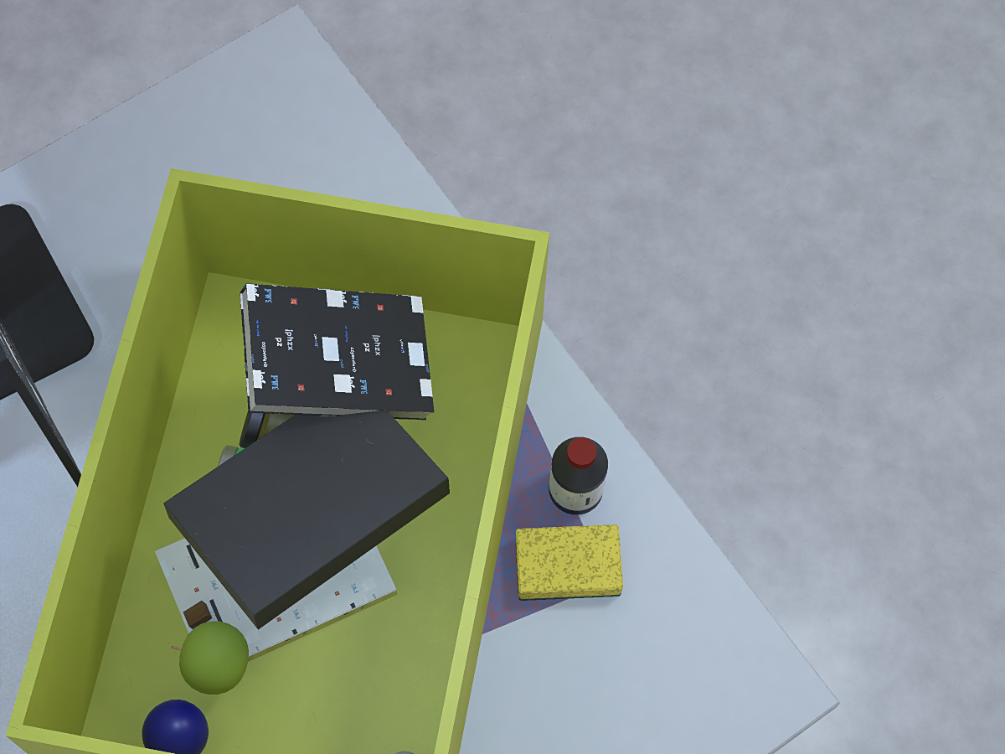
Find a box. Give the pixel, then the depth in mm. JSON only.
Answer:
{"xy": [305, 505], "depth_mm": 1756}

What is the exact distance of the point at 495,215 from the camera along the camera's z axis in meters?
2.868

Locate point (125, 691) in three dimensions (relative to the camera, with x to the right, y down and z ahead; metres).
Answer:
(-0.394, 0.328, 1.864)

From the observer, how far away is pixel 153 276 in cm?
181.5

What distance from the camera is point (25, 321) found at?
2.017 m

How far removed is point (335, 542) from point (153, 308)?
321 mm

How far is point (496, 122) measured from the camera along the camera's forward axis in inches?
115.52

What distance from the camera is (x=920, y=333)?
110.18 inches

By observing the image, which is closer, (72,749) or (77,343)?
(72,749)

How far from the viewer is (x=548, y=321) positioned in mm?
2798

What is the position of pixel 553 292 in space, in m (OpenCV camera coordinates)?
(0.080, -0.133, 2.817)

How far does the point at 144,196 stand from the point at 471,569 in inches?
26.84

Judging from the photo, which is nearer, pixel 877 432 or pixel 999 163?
pixel 877 432

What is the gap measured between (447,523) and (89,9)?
1467 millimetres

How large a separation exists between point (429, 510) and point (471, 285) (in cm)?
25.0

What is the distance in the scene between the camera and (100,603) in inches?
72.03

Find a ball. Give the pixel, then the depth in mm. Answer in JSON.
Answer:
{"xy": [176, 728], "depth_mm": 1784}

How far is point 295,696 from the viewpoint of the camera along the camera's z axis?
1864 millimetres

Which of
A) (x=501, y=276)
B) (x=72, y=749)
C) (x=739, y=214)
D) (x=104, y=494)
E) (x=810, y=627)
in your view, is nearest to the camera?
(x=72, y=749)
